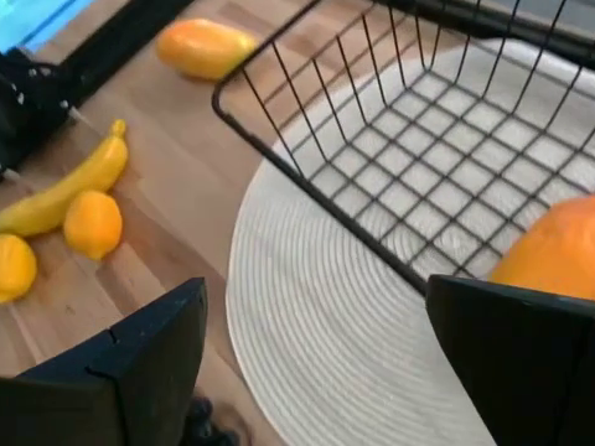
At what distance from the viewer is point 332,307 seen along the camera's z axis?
299 millimetres

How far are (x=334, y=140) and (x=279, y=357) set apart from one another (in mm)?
194

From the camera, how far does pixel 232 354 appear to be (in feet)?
0.999

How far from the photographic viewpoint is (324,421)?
10.44 inches

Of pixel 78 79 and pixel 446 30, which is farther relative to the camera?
pixel 78 79

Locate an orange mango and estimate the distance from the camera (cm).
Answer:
[584,248], 22.9 cm

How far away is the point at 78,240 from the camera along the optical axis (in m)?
0.361

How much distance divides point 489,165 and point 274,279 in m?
0.190

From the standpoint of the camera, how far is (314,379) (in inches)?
10.99

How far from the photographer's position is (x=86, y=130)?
477 millimetres

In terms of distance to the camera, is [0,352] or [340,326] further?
[0,352]

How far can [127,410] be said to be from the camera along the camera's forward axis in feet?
0.198

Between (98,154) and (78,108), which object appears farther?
(78,108)

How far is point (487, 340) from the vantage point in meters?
0.082

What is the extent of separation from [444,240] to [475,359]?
0.740 feet

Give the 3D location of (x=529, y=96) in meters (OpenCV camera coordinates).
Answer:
(0.189, -0.103, 0.331)

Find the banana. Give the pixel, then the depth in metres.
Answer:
(63, 192), 0.395 metres

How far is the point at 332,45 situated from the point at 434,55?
0.352 feet

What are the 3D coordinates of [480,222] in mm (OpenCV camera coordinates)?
(134, 0, 300)
